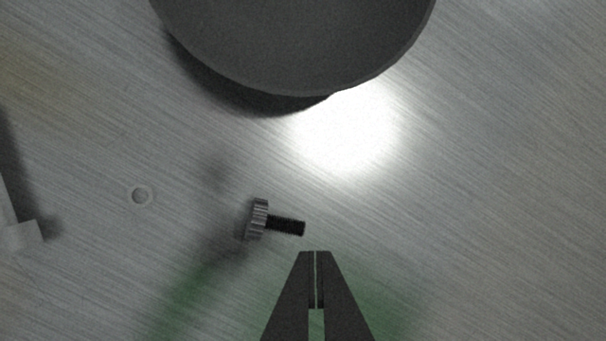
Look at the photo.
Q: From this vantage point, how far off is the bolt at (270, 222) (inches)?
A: 9.0 in
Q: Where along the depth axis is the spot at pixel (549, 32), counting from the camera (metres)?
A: 0.284 m
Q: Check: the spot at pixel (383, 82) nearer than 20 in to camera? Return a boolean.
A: true
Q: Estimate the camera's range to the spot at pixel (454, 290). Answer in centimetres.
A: 26.8 cm
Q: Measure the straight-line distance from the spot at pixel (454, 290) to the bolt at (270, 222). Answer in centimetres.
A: 13.5 cm
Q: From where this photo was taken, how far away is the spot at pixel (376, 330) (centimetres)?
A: 25.7 cm
